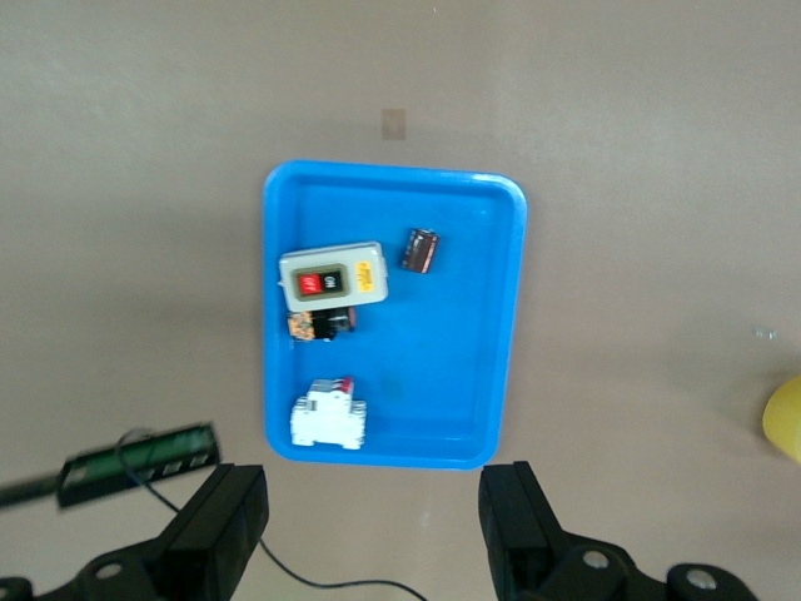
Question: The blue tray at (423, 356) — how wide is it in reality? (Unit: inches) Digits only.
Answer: 10.4

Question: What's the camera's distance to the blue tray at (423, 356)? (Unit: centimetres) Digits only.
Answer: 55.6

